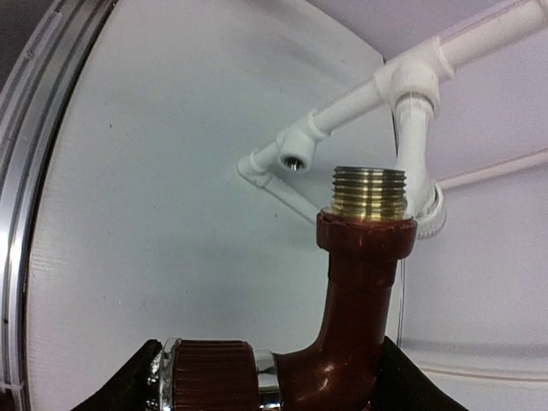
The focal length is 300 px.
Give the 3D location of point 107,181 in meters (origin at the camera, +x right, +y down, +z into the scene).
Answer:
(-0.202, -0.031, 0.334)

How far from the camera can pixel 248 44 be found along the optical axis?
19.73 inches

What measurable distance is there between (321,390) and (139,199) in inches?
13.46

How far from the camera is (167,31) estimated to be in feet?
1.346

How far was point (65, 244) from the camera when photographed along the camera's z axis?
293 mm

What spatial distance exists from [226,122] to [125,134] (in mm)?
158

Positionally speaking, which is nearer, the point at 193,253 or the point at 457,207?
the point at 193,253

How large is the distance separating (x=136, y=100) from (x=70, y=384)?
0.386m

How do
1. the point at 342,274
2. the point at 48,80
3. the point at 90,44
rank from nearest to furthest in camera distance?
the point at 342,274, the point at 48,80, the point at 90,44

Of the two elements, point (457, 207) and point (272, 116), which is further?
point (457, 207)

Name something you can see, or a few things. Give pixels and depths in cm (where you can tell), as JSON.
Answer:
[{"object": "water faucet", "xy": [360, 282]}, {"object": "open white elbow fitting", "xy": [295, 160], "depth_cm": 31.6}]

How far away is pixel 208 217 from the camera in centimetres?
40.3

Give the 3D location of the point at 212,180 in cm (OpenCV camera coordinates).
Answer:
(-7.9, -3.7, 41.6)

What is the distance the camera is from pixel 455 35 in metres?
0.154

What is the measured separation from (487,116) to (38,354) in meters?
0.937

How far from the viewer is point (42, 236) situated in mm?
278

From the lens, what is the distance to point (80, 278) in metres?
0.296

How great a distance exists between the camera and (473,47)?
0.148 meters
